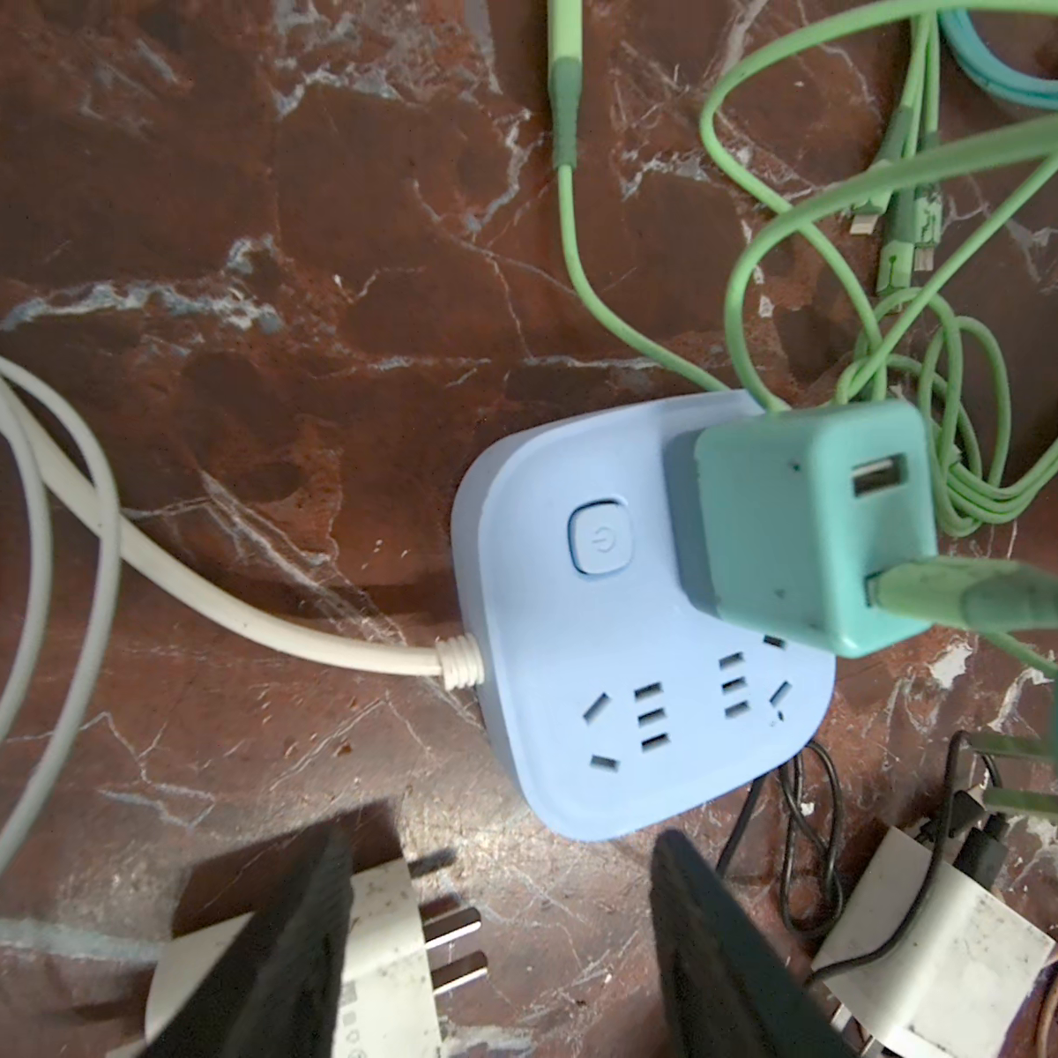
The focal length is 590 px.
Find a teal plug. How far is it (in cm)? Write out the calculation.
Position in the image: (808, 482)
Edges: (795, 411), (816, 646)
Size in the image = sqrt((816 - 795)^2 + (646 - 411)^2) = 236 px
True size ≈ 3.9 cm
Depth = focal length * true size / size in the image = 590 * 3.9 / 236 = 9.8 cm
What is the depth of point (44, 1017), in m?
0.138
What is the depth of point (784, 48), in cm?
17.2
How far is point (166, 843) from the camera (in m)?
0.143
